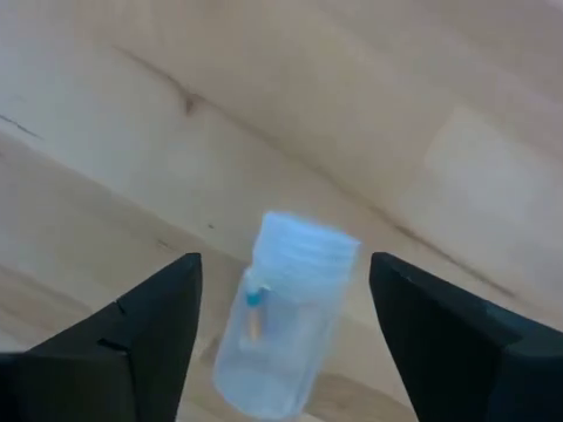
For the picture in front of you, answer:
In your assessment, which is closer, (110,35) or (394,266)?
(394,266)

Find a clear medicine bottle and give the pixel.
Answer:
(283,311)

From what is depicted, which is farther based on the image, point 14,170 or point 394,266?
point 14,170

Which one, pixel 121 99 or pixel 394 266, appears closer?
pixel 394 266

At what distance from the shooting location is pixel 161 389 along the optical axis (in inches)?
2.84

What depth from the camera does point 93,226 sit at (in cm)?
13.9

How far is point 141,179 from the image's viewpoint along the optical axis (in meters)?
0.14

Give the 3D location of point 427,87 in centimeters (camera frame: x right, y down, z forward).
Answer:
(5.1, -4.4, 13.8)

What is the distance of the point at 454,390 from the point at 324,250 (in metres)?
0.07

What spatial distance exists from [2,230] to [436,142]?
164 mm

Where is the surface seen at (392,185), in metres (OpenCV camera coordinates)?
(0.041, -0.009, 0.144)

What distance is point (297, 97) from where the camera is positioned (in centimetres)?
13.5

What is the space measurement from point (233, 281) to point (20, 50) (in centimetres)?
11.1

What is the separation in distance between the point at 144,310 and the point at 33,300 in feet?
0.34

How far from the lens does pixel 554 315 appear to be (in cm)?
16.0

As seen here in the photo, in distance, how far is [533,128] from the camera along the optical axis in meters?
0.14

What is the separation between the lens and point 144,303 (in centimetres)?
7.2

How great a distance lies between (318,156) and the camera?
0.459 feet
